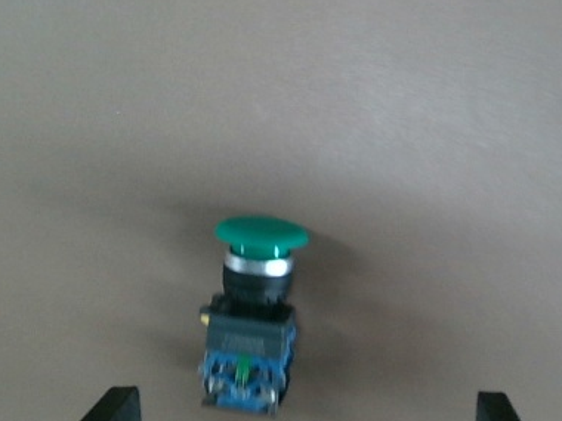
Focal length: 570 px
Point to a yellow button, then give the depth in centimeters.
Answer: No yellow button in view, so I can't say.
